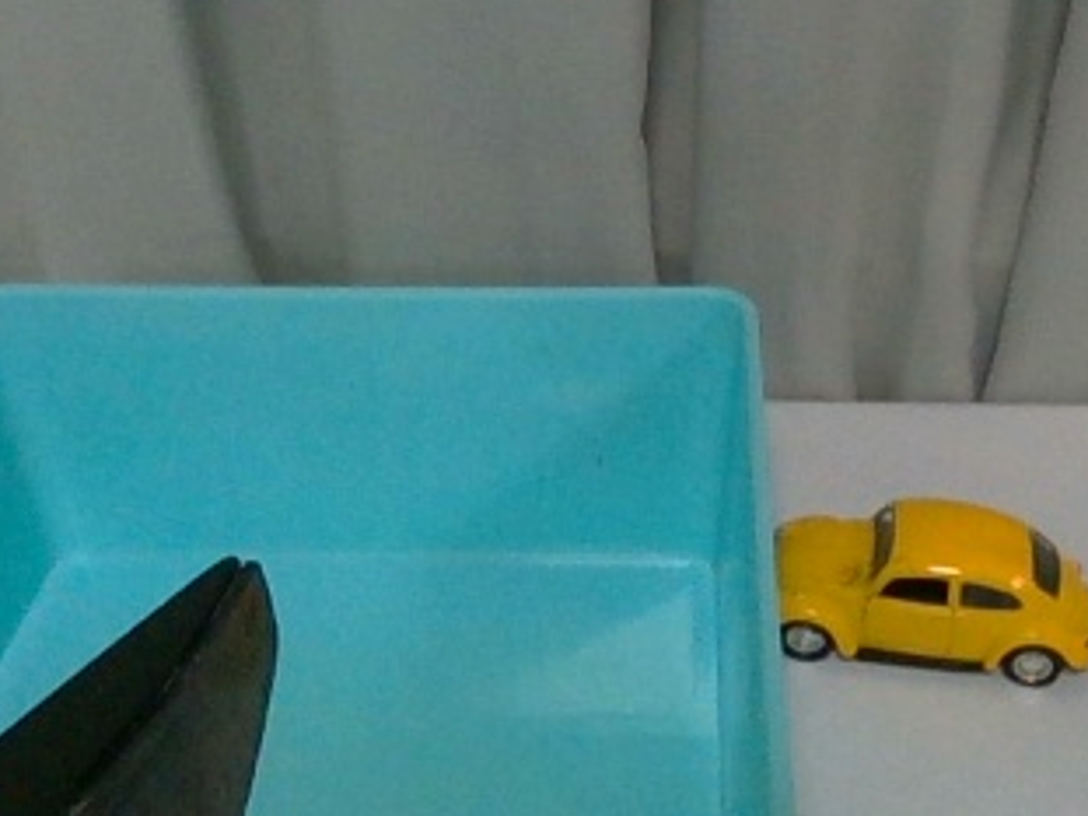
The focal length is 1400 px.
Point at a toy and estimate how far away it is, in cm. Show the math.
Location: (925, 579)
Edge pixels: (934, 664), (951, 504)
Size in the image = √((951 - 934)² + (664 - 504)²) = 161 px
True size ≈ 4.8 cm
Distance = focal length · true size / size in the image = 1400 · 4.8 / 161 = 41.7 cm
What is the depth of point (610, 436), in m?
0.443
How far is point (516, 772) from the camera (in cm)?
39.6
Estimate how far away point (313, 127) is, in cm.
48.6
